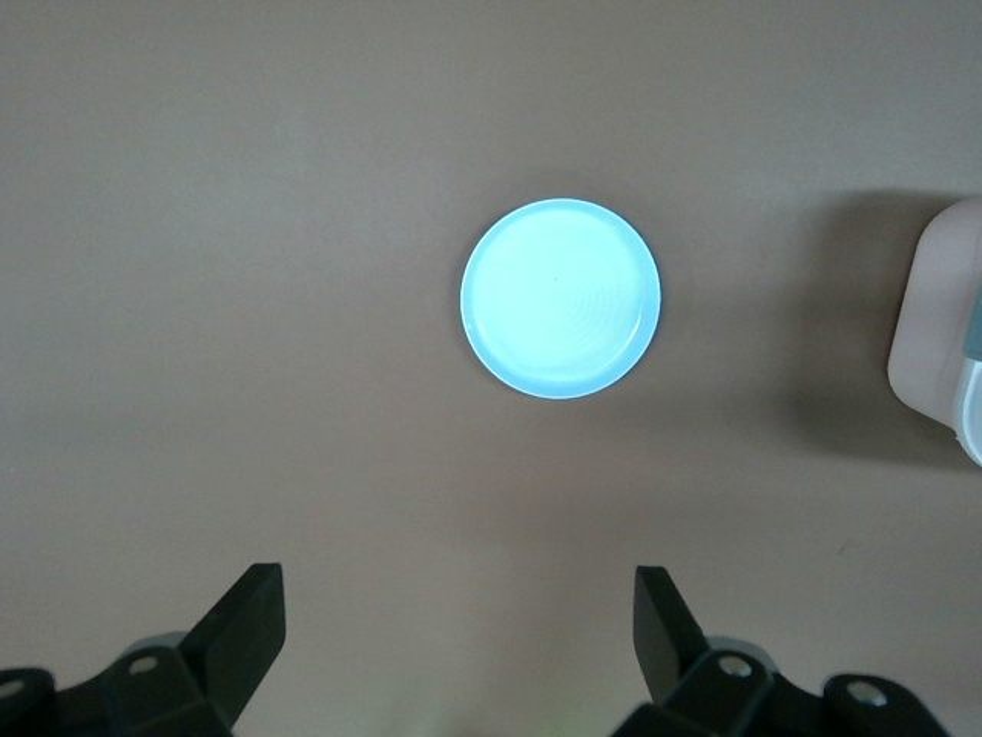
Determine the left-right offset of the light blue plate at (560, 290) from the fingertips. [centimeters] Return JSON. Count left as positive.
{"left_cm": -7.1}

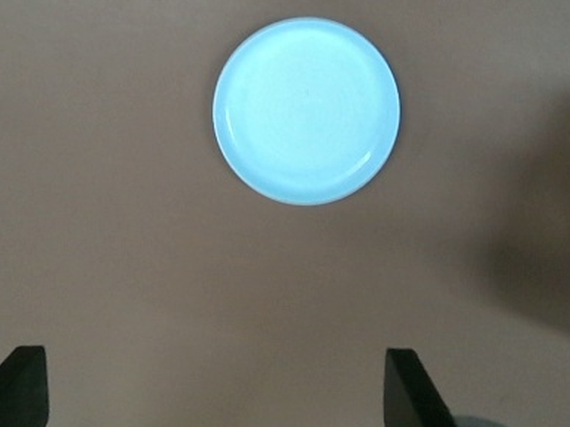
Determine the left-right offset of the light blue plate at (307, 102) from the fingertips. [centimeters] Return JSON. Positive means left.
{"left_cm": -6.7}

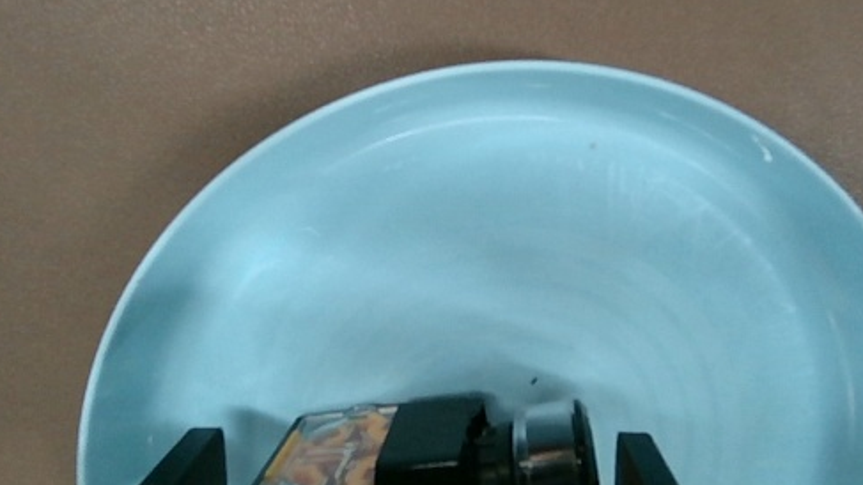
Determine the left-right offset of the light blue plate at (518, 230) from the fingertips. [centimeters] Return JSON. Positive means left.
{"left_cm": -2.3}

